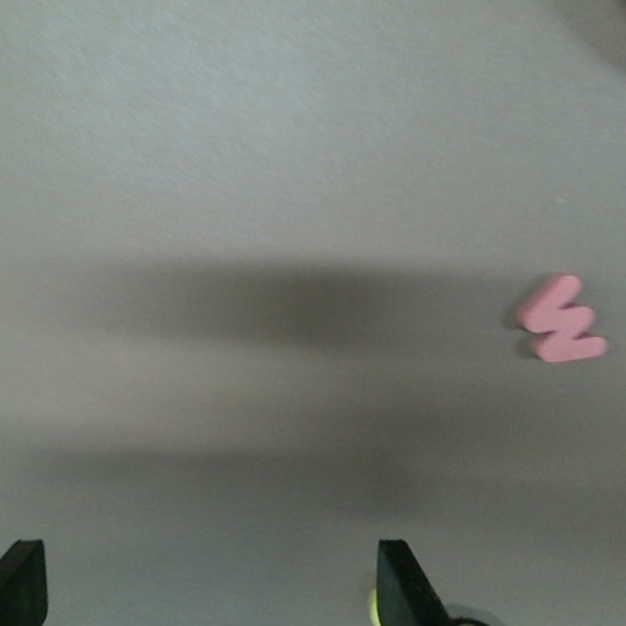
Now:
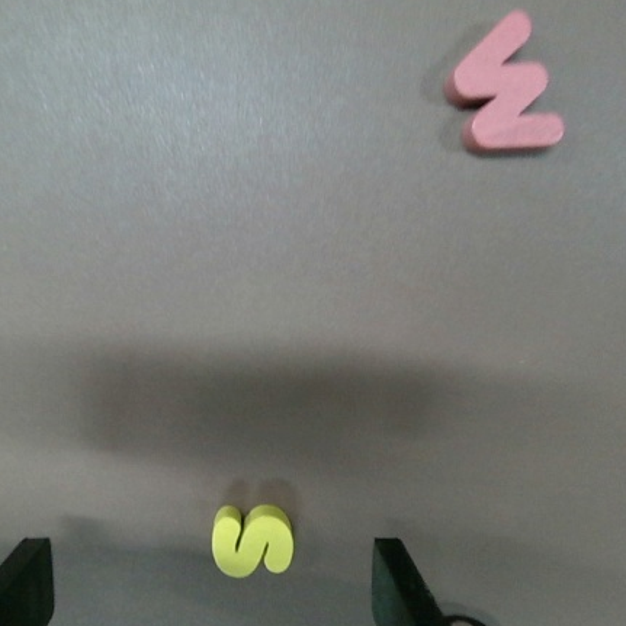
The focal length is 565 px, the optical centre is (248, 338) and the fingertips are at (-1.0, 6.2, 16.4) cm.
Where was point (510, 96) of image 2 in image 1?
[566, 329]
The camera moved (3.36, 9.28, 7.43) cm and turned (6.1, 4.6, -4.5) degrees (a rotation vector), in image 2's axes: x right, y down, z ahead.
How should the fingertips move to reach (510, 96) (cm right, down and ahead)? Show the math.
Match in image 1: (566, 329)
Lens distortion: small
Without the rotation = (566, 329) rotated by (-6.1, -4.6, 4.5) degrees = (508, 411)
Shift in y = 411 − 96 = 315 px
Pixels from centre = 411 − 338 = 73 px
Depth = (focal length × move down − pixels from centre × move ahead) ÷ shift = (565 × 9.28 − 73 × 7.43) ÷ 315 = (5243.2 − 542.39) ÷ 315 = 4700.81 ÷ 315 = 14.9 cm
Right of the camera = (x − centre x) × depth ÷ focal length = (510 − 248) × 14.9 ÷ 565 = 6.9 cm
Down from the camera = (y − centre y) × depth ÷ focal length = (96 − 338) × 14.9 ÷ 565 = -6.4 cm
From the fingertips = (right, down, depth) − fingertips = (6.9, -6.4, 14.9) − (-1.0, 6.2, 16.4) = (7.9, -12.6, -1.5) cm
Between the fingers? no
